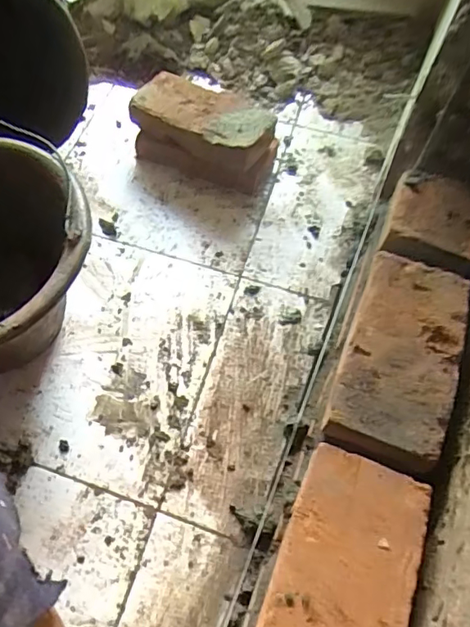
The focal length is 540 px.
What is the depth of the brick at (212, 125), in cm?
75.4
